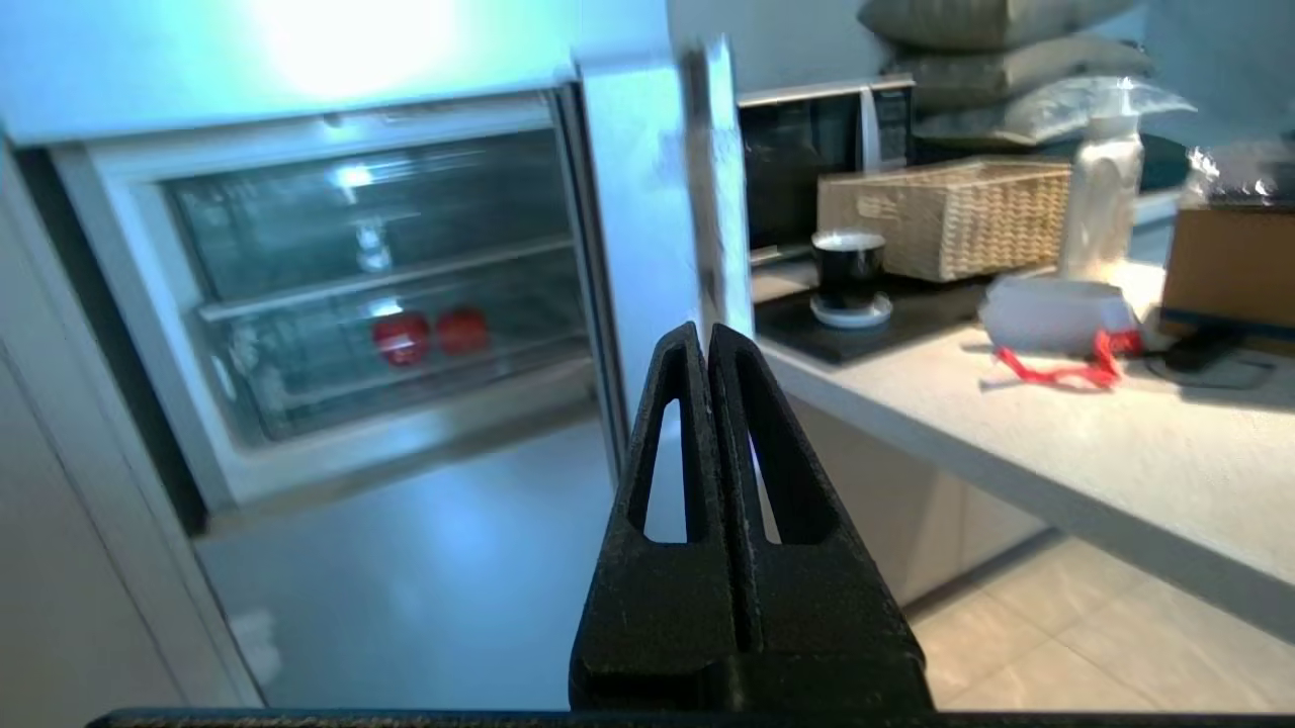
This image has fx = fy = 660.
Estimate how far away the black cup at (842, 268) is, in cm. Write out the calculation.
True size ≈ 8.1 cm
Endpoints: (817, 268), (880, 268)
Size in pixels = 880 − 817 = 63 px
Depth = focal length × true size / size in pixels = 660 × 8.1 / 63 = 84.9 cm
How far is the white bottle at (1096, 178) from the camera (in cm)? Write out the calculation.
True size ≈ 9.0 cm
Endpoints: (1072, 175), (1138, 185)
Size in pixels = √((1138 − 1072)² + (185 − 175)²) = 67 px
Depth = focal length × true size / size in pixels = 660 × 9.0 / 67 = 88.7 cm
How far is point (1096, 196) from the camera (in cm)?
86.1
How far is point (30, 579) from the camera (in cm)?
70.3
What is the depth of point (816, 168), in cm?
113.3
